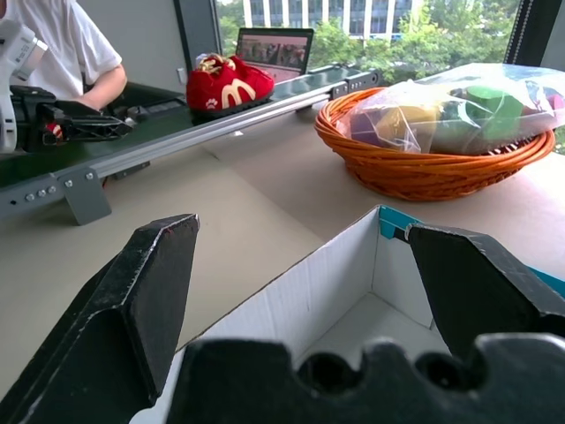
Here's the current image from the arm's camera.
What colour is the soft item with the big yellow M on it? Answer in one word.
Red

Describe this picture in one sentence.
A black gripper is held over an open white box on a table, with a woven basket holding a clear plastic bag of colourful items, a red item, a laptop and a person in a white shirt beyond it.

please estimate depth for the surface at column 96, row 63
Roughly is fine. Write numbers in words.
nine hundred three millimetres

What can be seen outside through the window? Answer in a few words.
Green trees and a building

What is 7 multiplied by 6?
7 multiplied by 6 is 42.

